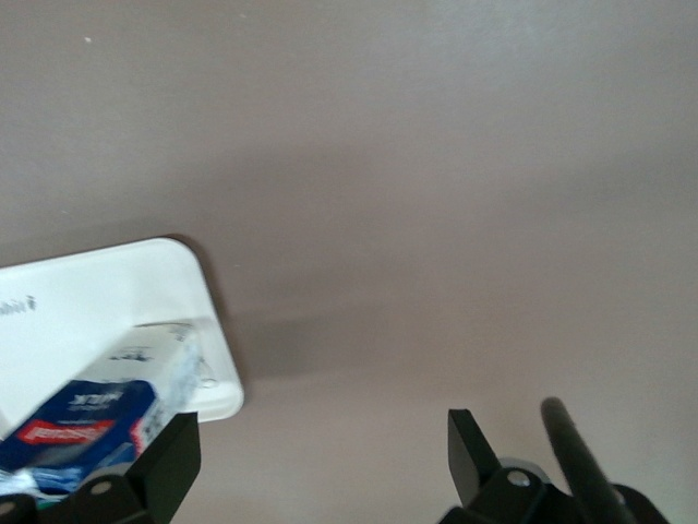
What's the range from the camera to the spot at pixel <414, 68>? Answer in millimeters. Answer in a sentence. Looking through the camera, the spot at pixel <414, 68> is about 355 mm away.
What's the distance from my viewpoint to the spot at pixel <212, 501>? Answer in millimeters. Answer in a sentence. Seen from the camera, the spot at pixel <212, 501> lies at a depth of 542 mm.
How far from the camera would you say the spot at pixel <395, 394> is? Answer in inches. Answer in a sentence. The spot at pixel <395, 394> appears at a camera distance of 18.7 in.
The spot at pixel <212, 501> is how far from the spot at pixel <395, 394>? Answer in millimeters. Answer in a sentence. The real-world distance between the spot at pixel <395, 394> and the spot at pixel <212, 501> is approximately 288 mm.
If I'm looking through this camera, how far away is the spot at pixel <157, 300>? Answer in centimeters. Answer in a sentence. From the lens, the spot at pixel <157, 300> is about 43.2 cm away.
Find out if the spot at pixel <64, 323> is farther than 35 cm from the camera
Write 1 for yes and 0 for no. 1
